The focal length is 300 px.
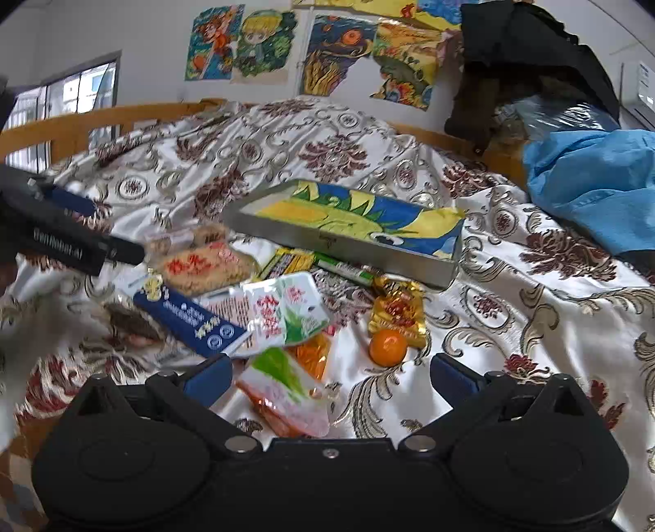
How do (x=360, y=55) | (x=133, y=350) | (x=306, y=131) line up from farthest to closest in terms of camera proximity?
(x=360, y=55) → (x=306, y=131) → (x=133, y=350)

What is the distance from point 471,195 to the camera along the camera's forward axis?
721 mm

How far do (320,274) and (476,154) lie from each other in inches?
31.29

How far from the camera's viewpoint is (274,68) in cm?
103.3

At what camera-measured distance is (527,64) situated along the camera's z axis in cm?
53.4

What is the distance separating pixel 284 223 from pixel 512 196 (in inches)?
19.15

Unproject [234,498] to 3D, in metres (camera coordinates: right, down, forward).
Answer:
(-0.016, 0.036, 0.040)

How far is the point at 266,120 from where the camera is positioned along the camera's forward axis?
75.1 centimetres

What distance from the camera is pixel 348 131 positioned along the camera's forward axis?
766 mm

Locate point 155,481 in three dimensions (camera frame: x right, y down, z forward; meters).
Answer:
(-0.031, 0.035, 0.039)

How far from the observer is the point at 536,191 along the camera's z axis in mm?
523

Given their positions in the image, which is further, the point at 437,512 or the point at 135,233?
the point at 135,233

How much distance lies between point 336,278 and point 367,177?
371mm

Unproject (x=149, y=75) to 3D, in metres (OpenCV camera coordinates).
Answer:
(-0.909, -1.028, 1.057)

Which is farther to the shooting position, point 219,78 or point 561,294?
point 219,78

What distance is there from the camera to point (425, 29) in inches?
34.30

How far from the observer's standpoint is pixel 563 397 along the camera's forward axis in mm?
68

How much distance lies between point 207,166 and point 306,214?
258 millimetres

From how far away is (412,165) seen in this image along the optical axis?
696mm

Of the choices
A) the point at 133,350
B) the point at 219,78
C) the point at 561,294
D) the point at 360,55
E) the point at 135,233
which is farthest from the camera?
the point at 219,78

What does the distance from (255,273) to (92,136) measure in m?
0.668

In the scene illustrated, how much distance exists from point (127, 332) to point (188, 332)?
64 millimetres

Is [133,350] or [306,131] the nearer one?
[133,350]
